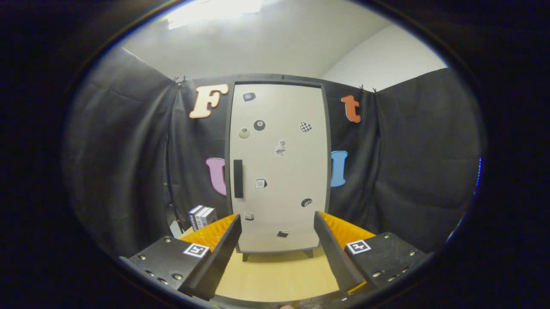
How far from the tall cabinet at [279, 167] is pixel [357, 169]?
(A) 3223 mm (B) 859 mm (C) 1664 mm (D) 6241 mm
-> B
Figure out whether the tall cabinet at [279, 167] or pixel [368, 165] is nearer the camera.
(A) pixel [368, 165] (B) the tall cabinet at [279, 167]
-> B
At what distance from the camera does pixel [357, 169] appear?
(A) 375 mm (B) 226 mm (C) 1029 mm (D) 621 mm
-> C
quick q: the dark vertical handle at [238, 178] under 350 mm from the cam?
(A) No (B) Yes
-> A
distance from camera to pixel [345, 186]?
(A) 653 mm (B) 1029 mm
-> B
